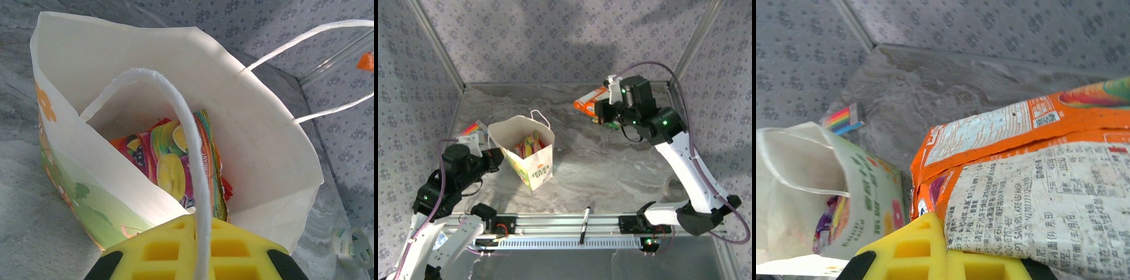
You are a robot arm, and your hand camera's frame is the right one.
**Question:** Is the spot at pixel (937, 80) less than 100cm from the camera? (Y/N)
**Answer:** Y.

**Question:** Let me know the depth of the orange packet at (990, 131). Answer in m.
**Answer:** Approx. 0.113m.

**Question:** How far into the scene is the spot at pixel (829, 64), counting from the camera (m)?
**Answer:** Approx. 0.770m.

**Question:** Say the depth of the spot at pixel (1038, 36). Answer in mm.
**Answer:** Approx. 546mm.

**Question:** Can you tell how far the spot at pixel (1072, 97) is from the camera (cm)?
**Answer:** Approx. 10.9cm.

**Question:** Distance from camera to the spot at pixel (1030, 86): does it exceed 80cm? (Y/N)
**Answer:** N.

